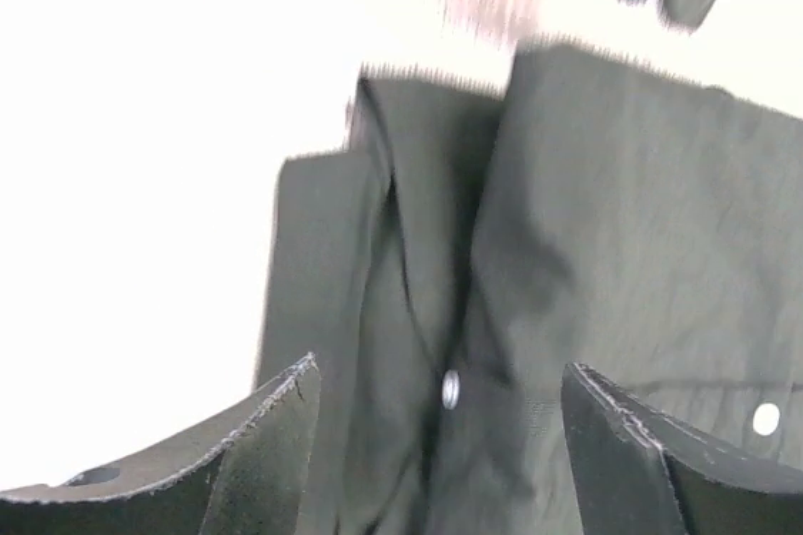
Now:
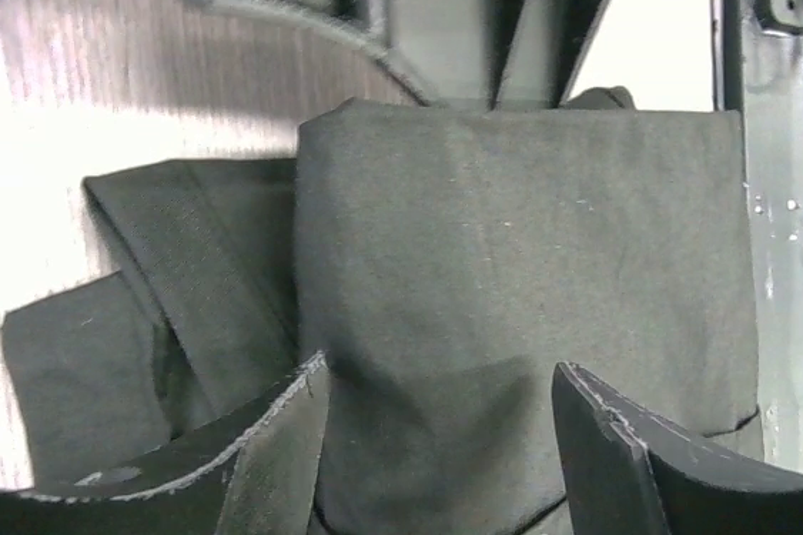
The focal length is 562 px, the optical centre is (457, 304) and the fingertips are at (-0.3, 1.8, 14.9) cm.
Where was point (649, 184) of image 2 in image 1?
[756, 160]
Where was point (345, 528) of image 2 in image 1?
[489, 358]
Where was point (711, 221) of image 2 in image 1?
[798, 206]
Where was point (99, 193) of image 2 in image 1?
[372, 86]
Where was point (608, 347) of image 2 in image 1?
[700, 284]
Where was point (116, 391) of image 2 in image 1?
[342, 228]
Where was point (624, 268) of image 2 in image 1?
[725, 226]
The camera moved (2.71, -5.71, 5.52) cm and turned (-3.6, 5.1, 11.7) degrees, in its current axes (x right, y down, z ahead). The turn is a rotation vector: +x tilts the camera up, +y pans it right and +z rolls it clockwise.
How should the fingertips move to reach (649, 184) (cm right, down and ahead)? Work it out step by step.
In image 1: (756, 160)
Lens distortion: small
With the camera's turn undone = (756, 160) rotated by (3.6, -5.1, -11.7) degrees = (663, 76)
Parallax in y = 76 − 184 = -108 px
Pixels from centre = 76 − 304 = -228 px
Depth = (focal length × move down − pixels from centre × move ahead) / parallax = (562 × (-5.71) − (-228) × 5.52) / (-108) = (-3209.02 − (-1258.56)) / (-108) = -1950.46 / (-108) = 18.1 cm
Right of the camera = (x − centre x) × depth / focal length = (649 − 457) × 18.1 / 562 = 6.2 cm
Down from the camera = (y − centre y) × depth / focal length = (184 − 304) × 18.1 / 562 = -3.9 cm
From the fingertips = (right, down, depth) − fingertips = (6.2, -3.9, 18.1) − (-0.3, 1.8, 14.9) = (6.5, -5.7, 3.2) cm
Between the fingers? no
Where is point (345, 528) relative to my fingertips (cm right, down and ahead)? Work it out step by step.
In image 1: (489, 358)
Lens distortion: small
With the camera's turn undone = (489, 358) rotated by (3.6, -5.1, -11.7) degrees = (446, 320)
Parallax in y = 320 − 528 = -208 px
Pixels from centre = 320 − 304 = 16 px
Depth = (focal length × move down − pixels from centre × move ahead) / parallax = (562 × (-5.71) − 16 × 5.52) / (-208) = (-3209.02 − 88.32) / (-208) = -3297.34 / (-208) = 15.9 cm
Right of the camera = (x − centre x) × depth / focal length = (345 − 457) × 15.9 / 562 = -3.2 cm
Down from the camera = (y − centre y) × depth / focal length = (528 − 304) × 15.9 / 562 = 6.3 cm
From the fingertips = (right, down, depth) − fingertips = (-3.2, 6.3, 15.9) − (-0.3, 1.8, 14.9) = (-2.9, 4.5, 1.0) cm
Between the fingers? no
